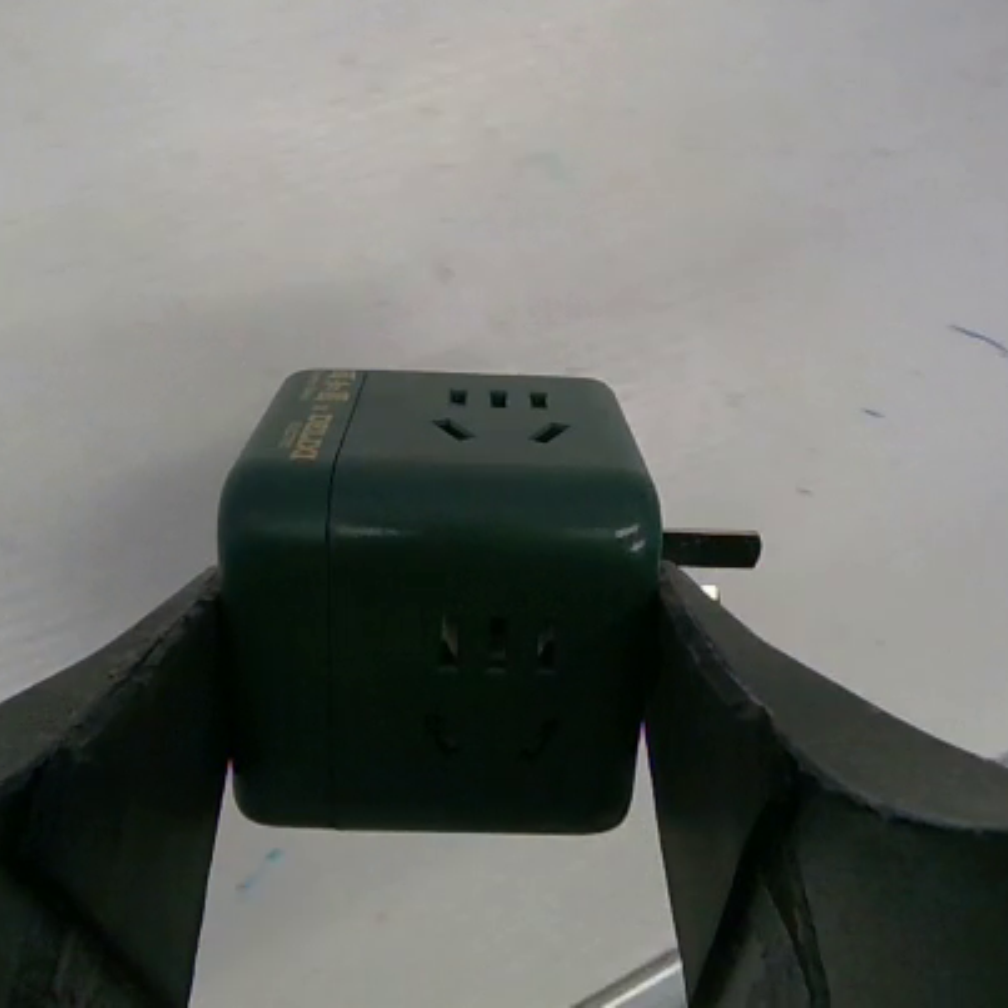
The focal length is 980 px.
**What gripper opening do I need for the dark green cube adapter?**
5.5 centimeters

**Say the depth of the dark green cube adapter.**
12.3 centimeters

